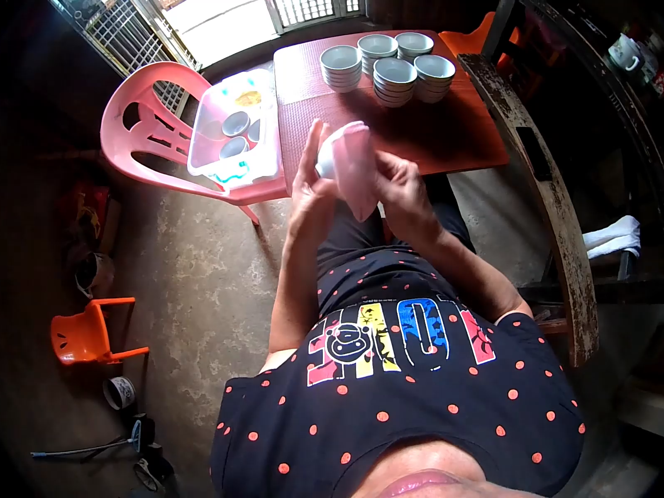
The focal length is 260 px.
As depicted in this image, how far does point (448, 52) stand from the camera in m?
0.607

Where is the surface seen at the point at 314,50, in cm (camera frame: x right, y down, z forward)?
(-6.2, -65.3, 65.1)

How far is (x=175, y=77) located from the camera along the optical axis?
21.07 inches

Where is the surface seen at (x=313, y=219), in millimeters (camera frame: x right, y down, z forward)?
(-22, -36, 304)

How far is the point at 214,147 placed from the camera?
0.739m

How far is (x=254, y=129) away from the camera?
0.718 meters

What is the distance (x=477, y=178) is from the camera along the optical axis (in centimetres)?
109.2

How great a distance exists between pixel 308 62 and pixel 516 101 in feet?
2.265

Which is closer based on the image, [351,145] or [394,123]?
[351,145]

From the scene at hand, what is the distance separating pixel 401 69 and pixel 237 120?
55.1 centimetres

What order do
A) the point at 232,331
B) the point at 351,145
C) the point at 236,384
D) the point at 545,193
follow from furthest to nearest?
the point at 232,331
the point at 545,193
the point at 236,384
the point at 351,145

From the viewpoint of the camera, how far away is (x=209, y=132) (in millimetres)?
719

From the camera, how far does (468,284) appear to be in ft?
0.996

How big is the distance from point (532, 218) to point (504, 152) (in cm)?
83.7

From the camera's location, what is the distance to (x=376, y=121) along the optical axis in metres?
0.578

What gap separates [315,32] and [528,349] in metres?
1.850

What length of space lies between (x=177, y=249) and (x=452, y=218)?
133.2 centimetres

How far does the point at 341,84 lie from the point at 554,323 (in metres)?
0.939

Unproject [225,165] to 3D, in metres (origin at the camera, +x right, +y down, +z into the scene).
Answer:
(-0.288, -0.222, 0.618)

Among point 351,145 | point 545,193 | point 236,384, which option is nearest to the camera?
point 351,145

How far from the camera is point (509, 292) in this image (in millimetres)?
299

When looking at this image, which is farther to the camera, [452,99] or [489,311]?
[452,99]

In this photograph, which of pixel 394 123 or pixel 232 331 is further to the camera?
pixel 232 331
